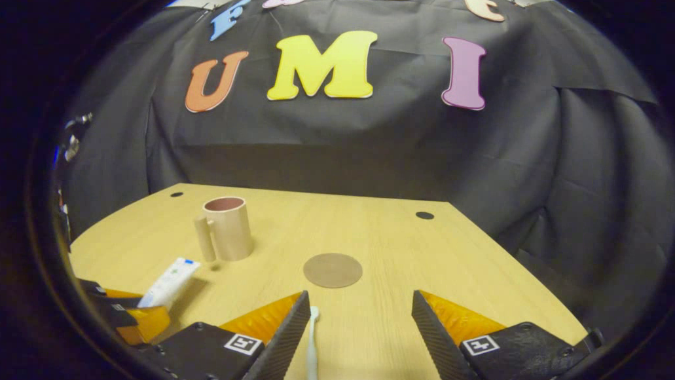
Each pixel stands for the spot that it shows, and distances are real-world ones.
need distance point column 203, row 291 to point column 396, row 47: 0.853 m
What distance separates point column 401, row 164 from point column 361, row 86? 0.315 m
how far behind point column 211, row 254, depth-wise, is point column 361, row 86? 0.302 m
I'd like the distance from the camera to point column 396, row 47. 0.524 m
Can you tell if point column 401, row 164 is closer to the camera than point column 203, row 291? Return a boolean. false
